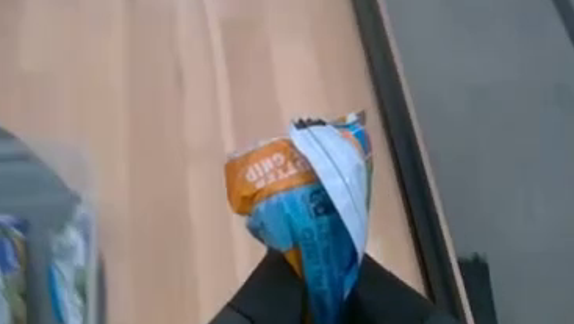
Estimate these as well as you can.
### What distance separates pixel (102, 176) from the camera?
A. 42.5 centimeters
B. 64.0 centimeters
A. 42.5 centimeters

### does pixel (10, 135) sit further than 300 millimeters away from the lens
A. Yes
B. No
A. Yes

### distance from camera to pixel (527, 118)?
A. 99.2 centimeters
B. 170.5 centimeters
B. 170.5 centimeters

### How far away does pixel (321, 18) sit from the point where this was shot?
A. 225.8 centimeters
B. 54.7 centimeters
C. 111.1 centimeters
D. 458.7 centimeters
B. 54.7 centimeters

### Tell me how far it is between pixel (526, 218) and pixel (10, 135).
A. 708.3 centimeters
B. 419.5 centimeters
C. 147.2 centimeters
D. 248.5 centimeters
C. 147.2 centimeters

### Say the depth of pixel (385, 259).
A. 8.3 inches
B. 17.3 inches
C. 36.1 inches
B. 17.3 inches

